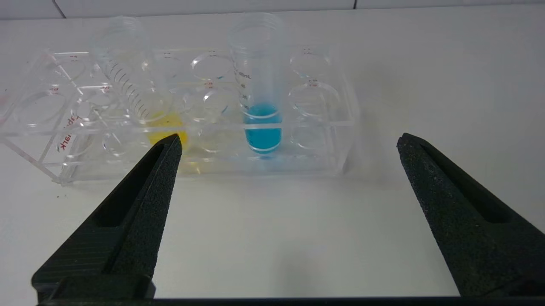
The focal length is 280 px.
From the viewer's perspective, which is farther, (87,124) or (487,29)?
(487,29)

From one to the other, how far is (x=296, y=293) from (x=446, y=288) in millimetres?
105

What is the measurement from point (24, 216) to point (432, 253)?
32.0 cm

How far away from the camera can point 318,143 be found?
0.847 ft

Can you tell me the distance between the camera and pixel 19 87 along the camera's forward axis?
30.5 cm

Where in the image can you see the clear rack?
(327, 140)

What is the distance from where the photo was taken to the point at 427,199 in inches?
3.73

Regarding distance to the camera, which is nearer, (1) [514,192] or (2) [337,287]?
(2) [337,287]

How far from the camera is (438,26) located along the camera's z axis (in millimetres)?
368

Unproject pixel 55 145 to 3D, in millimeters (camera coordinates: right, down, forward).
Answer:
(-204, -5, 260)

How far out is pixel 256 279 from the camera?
0.194 meters

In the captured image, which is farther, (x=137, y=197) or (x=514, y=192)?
(x=514, y=192)

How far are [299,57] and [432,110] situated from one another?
0.521ft

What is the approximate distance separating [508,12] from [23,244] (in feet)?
2.014

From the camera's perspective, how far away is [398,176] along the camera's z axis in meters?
0.240

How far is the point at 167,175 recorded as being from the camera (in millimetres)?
100

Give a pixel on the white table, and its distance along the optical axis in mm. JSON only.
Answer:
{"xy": [272, 229], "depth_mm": 214}

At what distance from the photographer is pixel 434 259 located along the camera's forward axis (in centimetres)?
20.1

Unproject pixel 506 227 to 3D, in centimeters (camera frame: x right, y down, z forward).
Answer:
(6.1, 2.0, 7.0)
